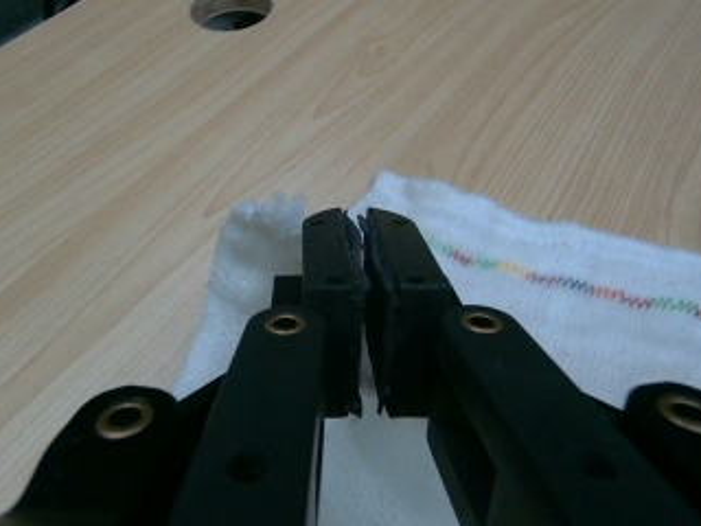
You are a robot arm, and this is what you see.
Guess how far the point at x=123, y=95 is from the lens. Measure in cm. 24.0 cm.
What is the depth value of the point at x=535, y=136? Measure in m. 0.229 m.
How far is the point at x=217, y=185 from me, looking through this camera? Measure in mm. 209 mm.
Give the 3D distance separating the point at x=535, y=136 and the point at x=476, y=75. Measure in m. 0.050 m.
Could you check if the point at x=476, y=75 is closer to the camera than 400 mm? Yes.
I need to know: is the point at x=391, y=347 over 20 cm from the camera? No.
